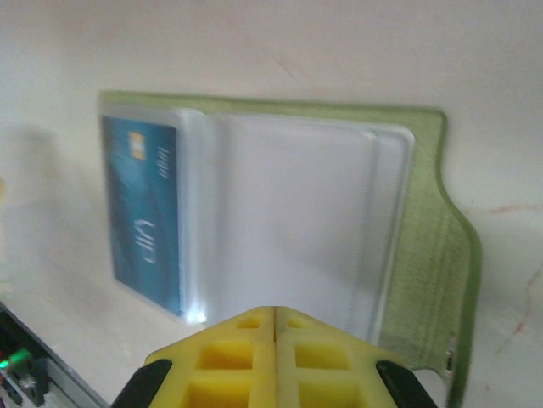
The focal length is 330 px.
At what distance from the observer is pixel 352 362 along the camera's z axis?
0.211 ft

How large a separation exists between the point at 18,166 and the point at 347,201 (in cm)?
25.0

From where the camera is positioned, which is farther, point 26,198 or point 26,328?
point 26,328

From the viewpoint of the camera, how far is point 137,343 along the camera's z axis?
0.211 m

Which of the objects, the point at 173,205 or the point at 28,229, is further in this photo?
the point at 28,229

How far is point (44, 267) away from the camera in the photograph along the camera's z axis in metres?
0.261

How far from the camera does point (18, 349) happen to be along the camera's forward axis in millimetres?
320

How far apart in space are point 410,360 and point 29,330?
350 mm

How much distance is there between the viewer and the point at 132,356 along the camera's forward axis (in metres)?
0.218

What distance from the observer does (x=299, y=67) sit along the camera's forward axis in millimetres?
110

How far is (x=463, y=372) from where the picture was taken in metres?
0.104

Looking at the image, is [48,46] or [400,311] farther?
[48,46]

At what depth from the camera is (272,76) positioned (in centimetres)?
11.6

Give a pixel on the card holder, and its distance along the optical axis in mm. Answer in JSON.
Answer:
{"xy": [432, 255], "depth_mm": 101}

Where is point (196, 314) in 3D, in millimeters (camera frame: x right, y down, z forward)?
(-35, 53, 160)

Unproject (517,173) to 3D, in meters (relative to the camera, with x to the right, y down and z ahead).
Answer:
(0.064, -0.008, 0.086)

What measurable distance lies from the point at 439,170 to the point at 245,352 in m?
0.072

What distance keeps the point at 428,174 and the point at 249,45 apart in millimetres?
75
